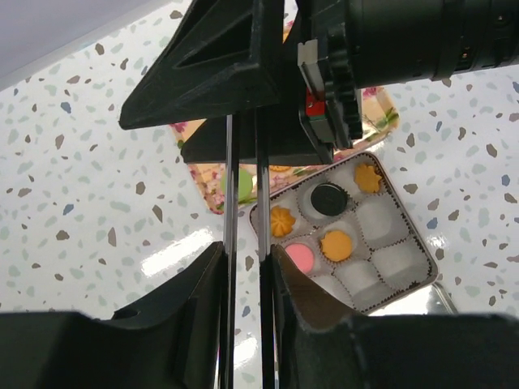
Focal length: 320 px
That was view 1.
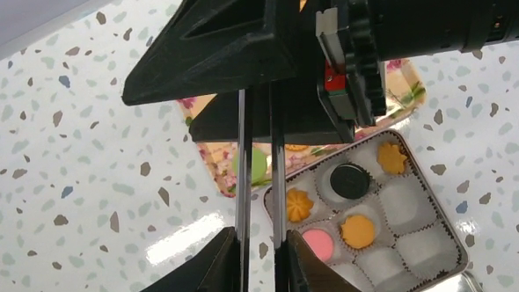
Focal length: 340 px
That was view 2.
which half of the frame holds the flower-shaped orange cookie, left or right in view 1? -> Right.
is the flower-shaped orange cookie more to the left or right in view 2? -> Right.
